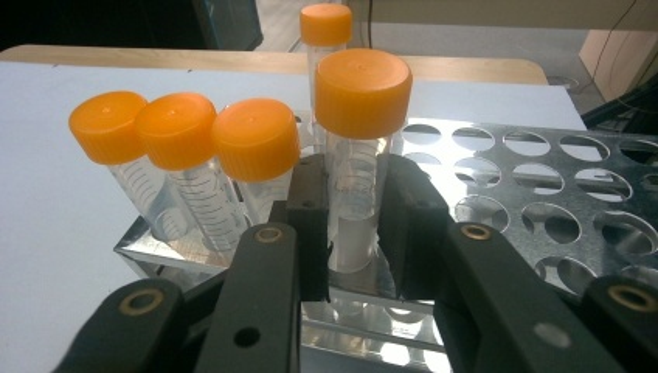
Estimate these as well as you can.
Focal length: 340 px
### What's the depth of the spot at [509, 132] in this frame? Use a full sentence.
Looking through the camera, the spot at [509, 132] is about 6.3 inches away.

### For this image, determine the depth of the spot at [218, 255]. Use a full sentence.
In camera coordinates, the spot at [218, 255] has a depth of 4.3 inches.

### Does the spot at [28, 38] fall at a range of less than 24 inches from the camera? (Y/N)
N

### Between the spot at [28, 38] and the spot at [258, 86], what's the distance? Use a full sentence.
The direct distance between the spot at [28, 38] and the spot at [258, 86] works out to 52.3 inches.

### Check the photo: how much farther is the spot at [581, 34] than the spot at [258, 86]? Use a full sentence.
The camera's distance to the spot at [581, 34] is greater than its distance to the spot at [258, 86] by 61.6 inches.

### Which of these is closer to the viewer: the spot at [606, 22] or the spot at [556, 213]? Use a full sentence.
Between the spot at [606, 22] and the spot at [556, 213], the lens is nearest to the spot at [556, 213].

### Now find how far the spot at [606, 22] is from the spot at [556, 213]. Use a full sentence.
The distance from the spot at [556, 213] to the spot at [606, 22] is 58.1 inches.

